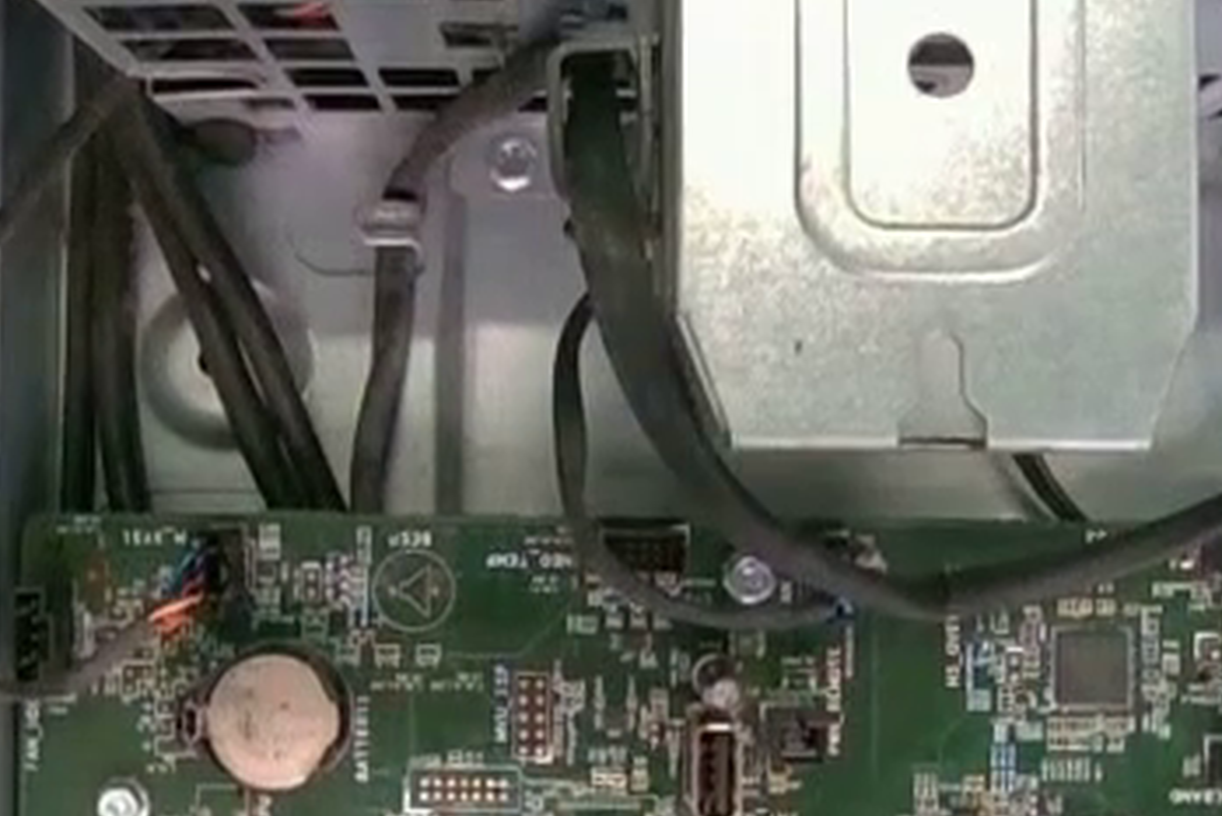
Q: Locate a coin battery and estimate the distance from the camera (centimeters).
A: <274, 716>, 20.4 centimeters
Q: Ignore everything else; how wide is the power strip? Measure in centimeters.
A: This photo doesn't show any power strip.
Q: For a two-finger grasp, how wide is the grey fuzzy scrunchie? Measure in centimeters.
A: This image doesn't seem to have a grey fuzzy scrunchie in it.
